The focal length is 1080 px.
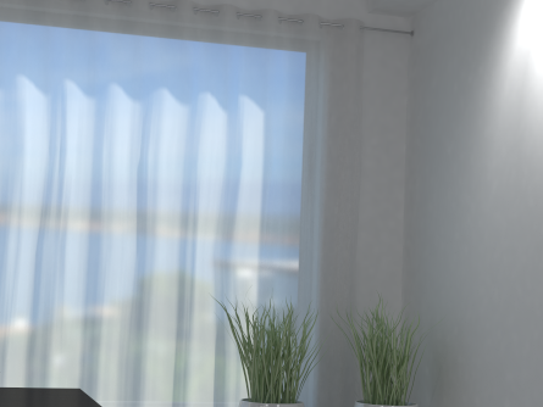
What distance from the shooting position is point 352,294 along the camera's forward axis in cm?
706

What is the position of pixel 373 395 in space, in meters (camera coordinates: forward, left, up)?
(6.44, -0.61, -1.15)

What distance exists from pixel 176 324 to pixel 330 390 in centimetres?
110

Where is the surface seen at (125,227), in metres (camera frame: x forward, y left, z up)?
(6.67, 0.90, -0.15)

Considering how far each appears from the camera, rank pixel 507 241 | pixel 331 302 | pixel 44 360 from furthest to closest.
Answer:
pixel 331 302 → pixel 44 360 → pixel 507 241

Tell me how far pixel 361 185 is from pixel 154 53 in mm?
1624

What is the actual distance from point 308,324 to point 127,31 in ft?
7.05

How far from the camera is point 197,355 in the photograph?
676 centimetres

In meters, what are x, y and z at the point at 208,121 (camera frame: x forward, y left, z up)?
(6.90, 0.41, 0.53)

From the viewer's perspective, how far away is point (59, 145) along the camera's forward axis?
6.61 m

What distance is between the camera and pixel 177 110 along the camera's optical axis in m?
6.80

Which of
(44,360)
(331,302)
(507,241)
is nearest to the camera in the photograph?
(507,241)

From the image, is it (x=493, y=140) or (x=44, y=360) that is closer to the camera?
(x=493, y=140)

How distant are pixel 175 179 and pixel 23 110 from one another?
101 centimetres

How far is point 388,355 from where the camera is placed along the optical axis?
6.48 meters

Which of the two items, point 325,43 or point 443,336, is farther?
point 325,43

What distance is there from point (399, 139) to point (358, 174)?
43 cm

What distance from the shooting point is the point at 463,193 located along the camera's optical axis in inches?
253

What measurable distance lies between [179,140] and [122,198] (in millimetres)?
510

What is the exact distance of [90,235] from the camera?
259 inches

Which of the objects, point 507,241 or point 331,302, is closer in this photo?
point 507,241

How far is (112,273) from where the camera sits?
6.65 meters

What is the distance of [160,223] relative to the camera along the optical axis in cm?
676
